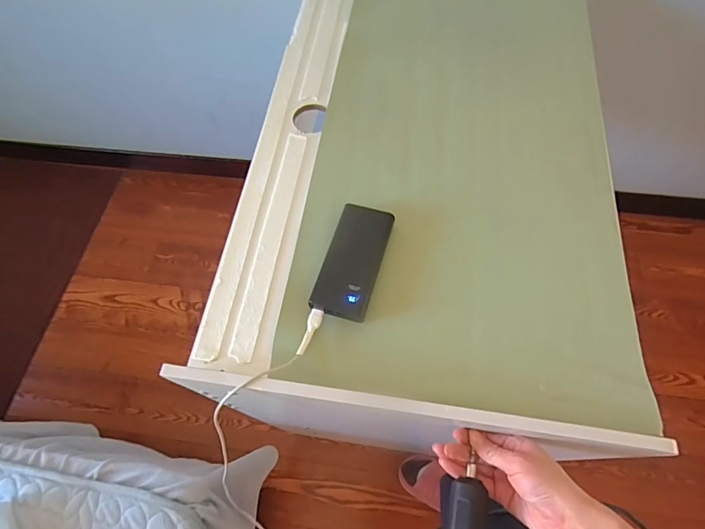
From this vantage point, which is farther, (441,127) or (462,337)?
(441,127)

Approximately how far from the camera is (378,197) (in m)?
0.564

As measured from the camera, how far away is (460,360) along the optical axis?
48.1 cm

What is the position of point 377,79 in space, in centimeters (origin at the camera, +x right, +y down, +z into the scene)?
(3.9, -29.1, 66.4)

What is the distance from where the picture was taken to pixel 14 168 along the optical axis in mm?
1612

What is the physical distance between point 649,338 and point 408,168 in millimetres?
1037

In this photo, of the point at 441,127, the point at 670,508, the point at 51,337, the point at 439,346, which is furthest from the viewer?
the point at 51,337

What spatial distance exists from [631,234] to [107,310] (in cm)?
170.7

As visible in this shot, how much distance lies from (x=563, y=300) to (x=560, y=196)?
0.137m

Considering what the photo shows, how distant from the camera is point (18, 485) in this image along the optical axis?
2.207 feet

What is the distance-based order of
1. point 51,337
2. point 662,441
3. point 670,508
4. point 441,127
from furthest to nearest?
point 51,337
point 670,508
point 441,127
point 662,441

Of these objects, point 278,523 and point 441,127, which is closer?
point 441,127

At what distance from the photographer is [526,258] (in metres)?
0.520

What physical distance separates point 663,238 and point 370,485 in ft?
3.958

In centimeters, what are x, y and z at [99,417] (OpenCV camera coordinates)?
(-69.2, 41.9, 115.6)

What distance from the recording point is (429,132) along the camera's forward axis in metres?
0.622

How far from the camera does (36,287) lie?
137.4cm

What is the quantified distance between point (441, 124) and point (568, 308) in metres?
0.317

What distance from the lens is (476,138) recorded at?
60.9 cm

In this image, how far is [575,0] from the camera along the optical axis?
28.10 inches

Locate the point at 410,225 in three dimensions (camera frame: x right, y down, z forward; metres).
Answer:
(0.075, -0.051, 0.547)

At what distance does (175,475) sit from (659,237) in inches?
60.28
